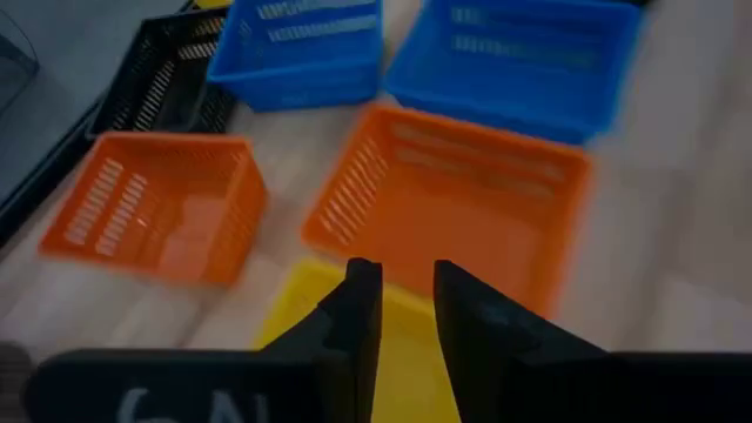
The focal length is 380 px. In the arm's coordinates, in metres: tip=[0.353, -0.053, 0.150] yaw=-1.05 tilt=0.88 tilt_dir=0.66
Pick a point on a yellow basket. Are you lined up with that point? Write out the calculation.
Yellow basket: at (414, 398)
Where the gripper would land if lowered straight down: (437, 365)
Offset right in the picture ≈ -0.016 m
Offset up in the picture ≈ -0.020 m
Picture right, in the arm's axes = (cos(yaw), sin(yaw)) = (cos(-1.05), sin(-1.05)) = (0.498, -0.867)
Picture up, in the arm's axes = (-sin(yaw), cos(yaw)) = (0.867, 0.498)
Move = offset right × picture right + offset up × picture up = -0.016 × (0.498, -0.867) + (-0.020) × (0.867, 0.498) = (-0.025, 0.004) m
Target = tip + move = (0.353, -0.053) + (-0.025, 0.004) = (0.328, -0.049) m
Distance to move = √((-0.025)² + 0.004²) = 0.025 m
Lined up (within 0.02 m)? 0.025 ≥ 0.02, so no
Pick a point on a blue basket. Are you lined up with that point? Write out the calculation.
Blue basket: at (286, 58)
Where the gripper would land if lowered straight down: (437, 365)
Offset right in the picture ≈ -0.137 m
Offset up in the picture ≈ 0.308 m
Picture right, in the arm's axes = (cos(yaw), sin(yaw)) = (cos(-1.05), sin(-1.05)) = (0.498, -0.867)
Picture up, in the arm's axes = (-sin(yaw), cos(yaw)) = (0.867, 0.498)
Move = offset right × picture right + offset up × picture up = -0.137 × (0.498, -0.867) + 0.308 × (0.867, 0.498) = (0.199, 0.272) m
Target = tip + move = (0.353, -0.053) + (0.199, 0.272) = (0.552, 0.219) m
Distance to move = √(0.199² + 0.272²) = 0.337 m
Lined up (within 0.02 m)? 0.337 ≥ 0.02, so no
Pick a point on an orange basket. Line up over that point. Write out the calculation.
Orange basket: at (160, 215)
Where the gripper would land if lowered straight down: (437, 365)
Offset right in the picture ≈ -0.241 m
Offset up in the picture ≈ 0.132 m
Picture right, in the arm's axes = (cos(yaw), sin(yaw)) = (cos(-1.05), sin(-1.05)) = (0.498, -0.867)
Picture up, in the arm's axes = (-sin(yaw), cos(yaw)) = (0.867, 0.498)
Move = offset right × picture right + offset up × picture up = -0.241 × (0.498, -0.867) + 0.132 × (0.867, 0.498) = (-0.006, 0.275) m
Target = tip + move = (0.353, -0.053) + (-0.006, 0.275) = (0.347, 0.222) m
Distance to move = √((-0.006)² + 0.275²) = 0.275 m
Lined up before moving (within 0.02 m)? 0.275 ≥ 0.02, so no
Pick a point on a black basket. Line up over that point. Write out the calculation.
Black basket: at (162, 99)
Where the gripper would land if lowered straight down: (437, 365)
Offset right in the picture ≈ -0.280 m
Offset up in the picture ≈ 0.279 m
Picture right, in the arm's axes = (cos(yaw), sin(yaw)) = (cos(-1.05), sin(-1.05)) = (0.498, -0.867)
Picture up, in the arm's axes = (-sin(yaw), cos(yaw)) = (0.867, 0.498)
Move = offset right × picture right + offset up × picture up = -0.280 × (0.498, -0.867) + 0.279 × (0.867, 0.498) = (0.102, 0.382) m
Target = tip + move = (0.353, -0.053) + (0.102, 0.382) = (0.455, 0.329) m
Distance to move = √(0.102² + 0.382²) = 0.395 m
Lined up before moving (within 0.02 m)? 0.395 ≥ 0.02, so no
